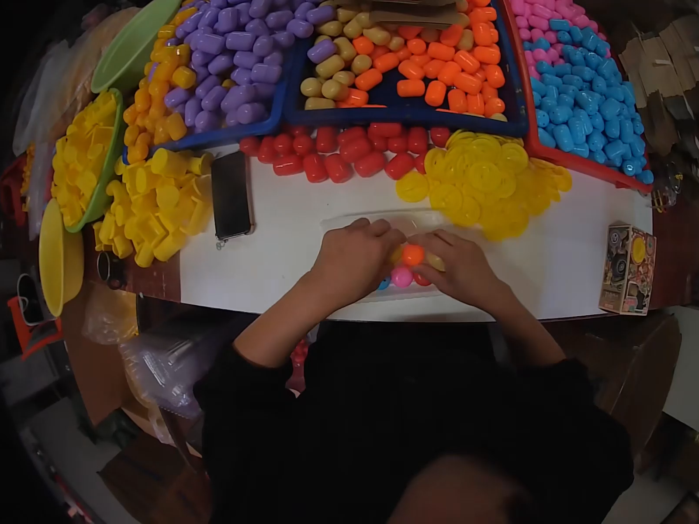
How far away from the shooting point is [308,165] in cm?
39.4

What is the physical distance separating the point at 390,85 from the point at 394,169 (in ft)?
0.522

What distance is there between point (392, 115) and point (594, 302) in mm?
531

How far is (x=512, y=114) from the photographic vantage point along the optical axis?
322mm

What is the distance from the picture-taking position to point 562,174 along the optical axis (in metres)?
0.357

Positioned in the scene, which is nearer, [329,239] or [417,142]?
[329,239]

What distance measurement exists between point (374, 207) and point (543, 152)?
0.291 m

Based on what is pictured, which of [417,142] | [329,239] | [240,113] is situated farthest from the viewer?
[417,142]

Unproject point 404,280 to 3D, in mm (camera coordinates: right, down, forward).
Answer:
(76, 26, 370)

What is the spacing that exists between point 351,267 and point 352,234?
0.038 m

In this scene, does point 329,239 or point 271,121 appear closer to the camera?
point 329,239

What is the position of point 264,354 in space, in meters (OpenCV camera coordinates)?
(-0.099, 0.102, 0.282)

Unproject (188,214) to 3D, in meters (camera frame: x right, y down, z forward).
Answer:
(-0.286, -0.080, 0.406)

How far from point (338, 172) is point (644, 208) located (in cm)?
71.9

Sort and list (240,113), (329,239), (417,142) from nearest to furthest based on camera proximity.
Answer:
(329,239), (240,113), (417,142)

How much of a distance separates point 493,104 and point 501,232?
22.3 centimetres

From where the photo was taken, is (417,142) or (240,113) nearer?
(240,113)

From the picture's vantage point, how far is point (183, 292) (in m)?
0.453

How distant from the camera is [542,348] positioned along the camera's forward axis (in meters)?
0.281

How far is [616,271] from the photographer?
13.01 inches

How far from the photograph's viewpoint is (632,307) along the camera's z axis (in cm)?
29.8

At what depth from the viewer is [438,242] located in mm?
311

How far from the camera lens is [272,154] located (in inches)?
15.54
